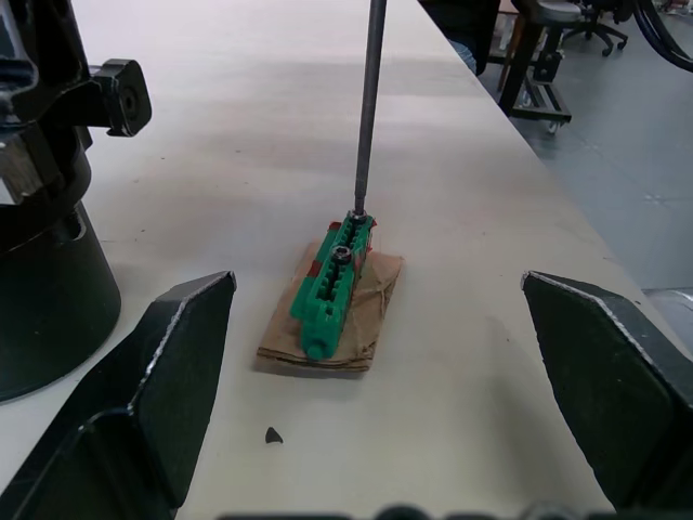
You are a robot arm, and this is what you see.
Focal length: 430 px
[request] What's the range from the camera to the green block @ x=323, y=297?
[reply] 110 millimeters
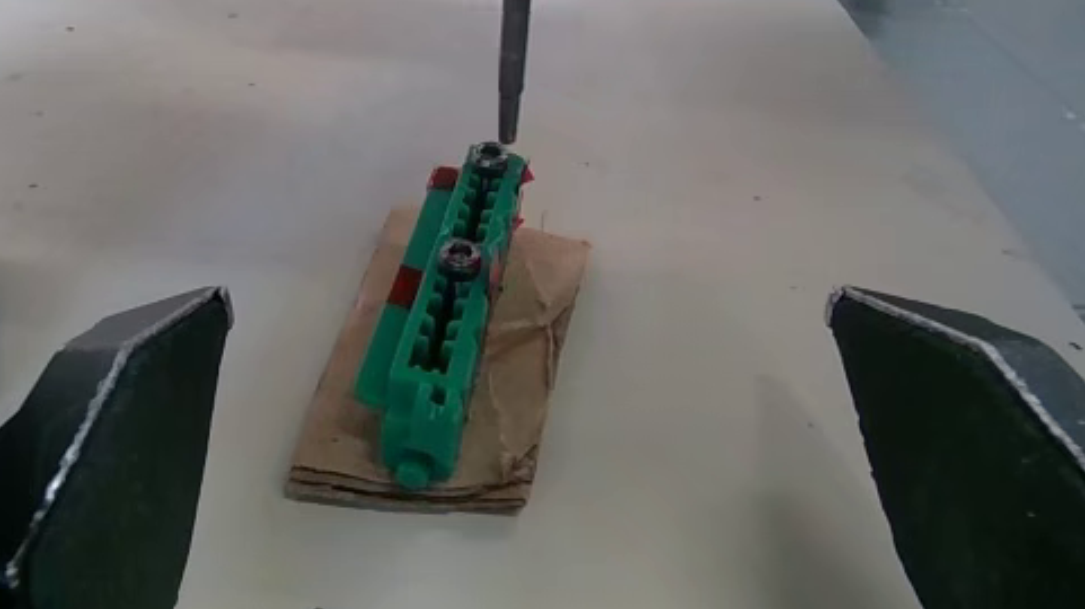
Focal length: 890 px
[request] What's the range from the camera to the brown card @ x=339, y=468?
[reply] 106 millimeters
